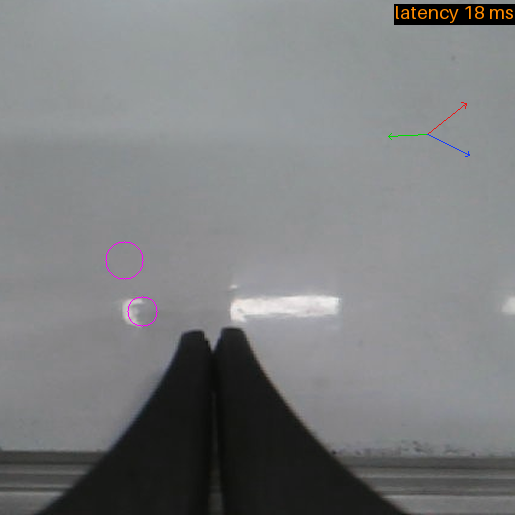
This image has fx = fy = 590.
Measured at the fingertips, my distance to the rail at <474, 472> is 7.9 cm.
